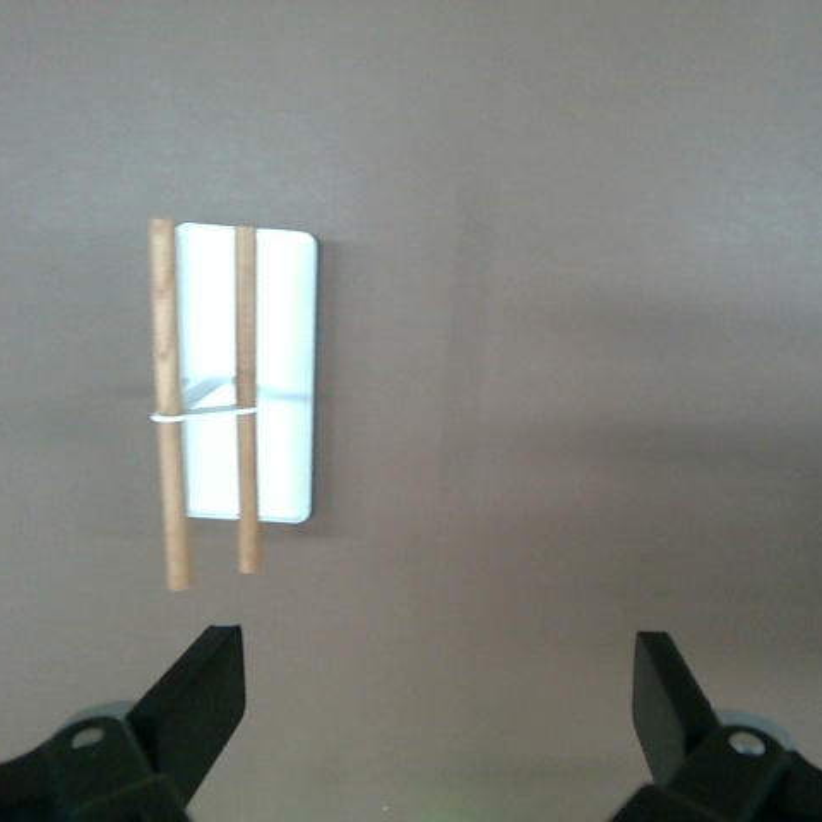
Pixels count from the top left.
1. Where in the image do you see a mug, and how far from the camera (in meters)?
Mug not found
2. In this picture, the rack seen at (279, 377) is left of the gripper or right?
Left
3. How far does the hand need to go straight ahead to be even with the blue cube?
Not in the image
